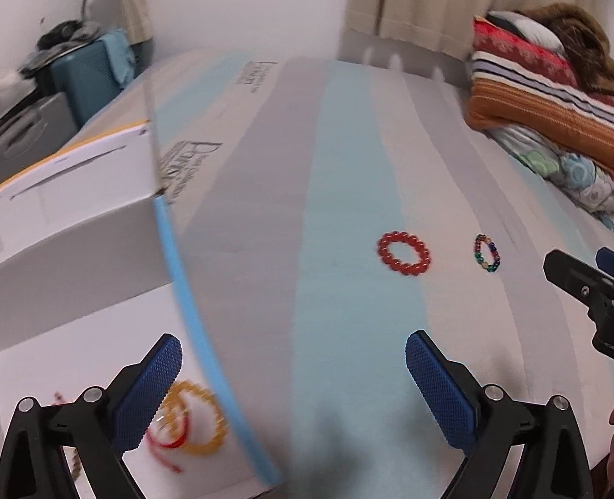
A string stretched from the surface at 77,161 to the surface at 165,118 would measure 0.325 m.
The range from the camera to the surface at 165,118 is 0.582 m.
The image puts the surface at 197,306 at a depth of 0.274 m.
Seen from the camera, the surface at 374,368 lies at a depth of 0.248 m.
